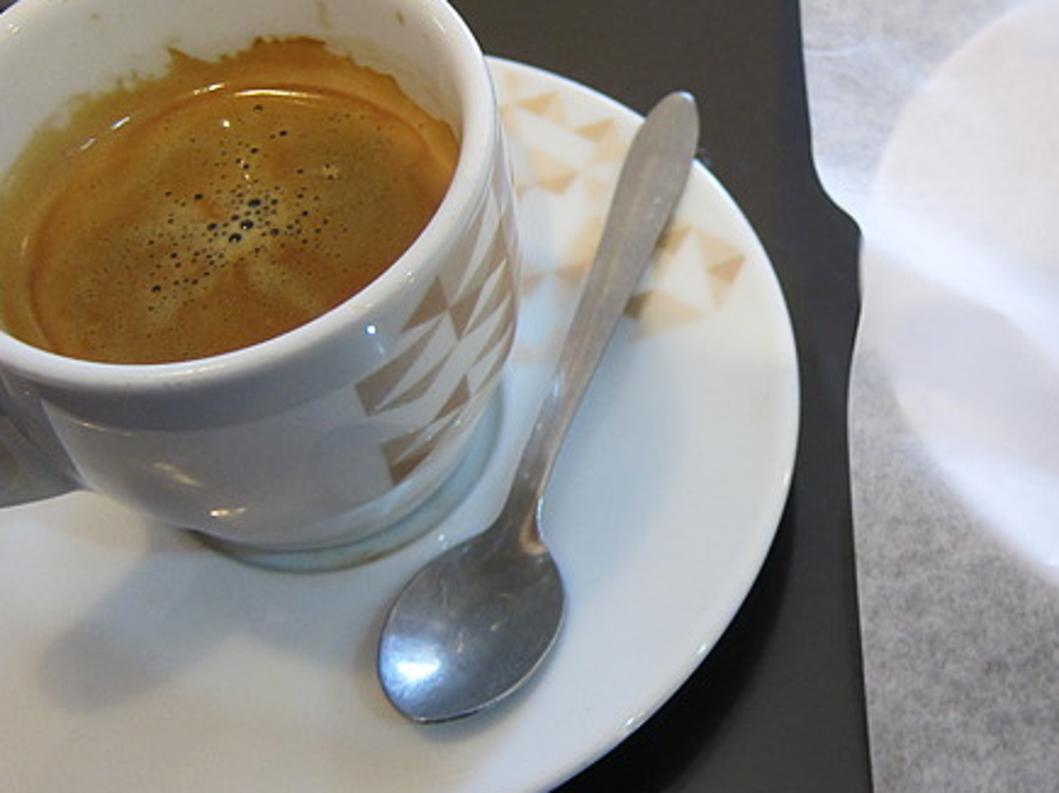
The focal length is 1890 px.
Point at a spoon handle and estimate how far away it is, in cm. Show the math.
Location: (609, 278)
Edge pixels: (517, 512), (682, 93)
Size in the image = sqrt((682 - 517)^2 + (512 - 93)^2) = 450 px
True size ≈ 7.1 cm
Distance from the camera = focal length * true size / size in the image = 1890 * 7.1 / 450 = 29.8 cm
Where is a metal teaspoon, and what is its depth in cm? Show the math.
Location: (510, 560)
Edge pixels: (427, 721), (685, 93)
Size in the image = sqrt((685 - 427)^2 + (721 - 93)^2) = 679 px
True size ≈ 9.5 cm
Distance from the camera = focal length * true size / size in the image = 1890 * 9.5 / 679 = 26.4 cm
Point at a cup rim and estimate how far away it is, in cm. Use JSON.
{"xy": [247, 356], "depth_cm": 22.6}
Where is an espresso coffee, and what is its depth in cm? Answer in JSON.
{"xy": [213, 205], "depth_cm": 27.5}
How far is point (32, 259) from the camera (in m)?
0.26
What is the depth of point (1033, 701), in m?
0.28
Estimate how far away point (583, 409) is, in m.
0.29
